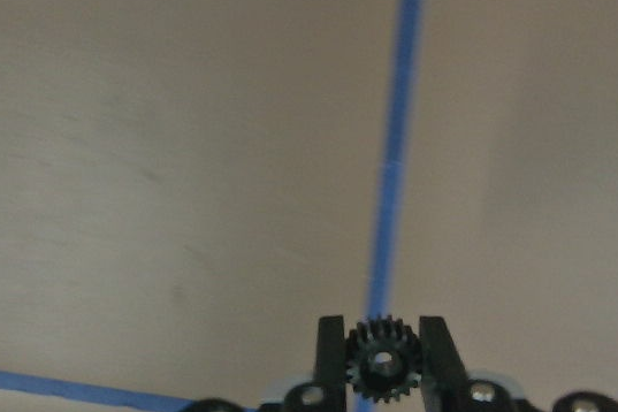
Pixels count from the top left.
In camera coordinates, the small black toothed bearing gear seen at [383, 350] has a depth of 0.137 meters.
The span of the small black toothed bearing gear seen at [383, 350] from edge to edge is 0.018 meters.
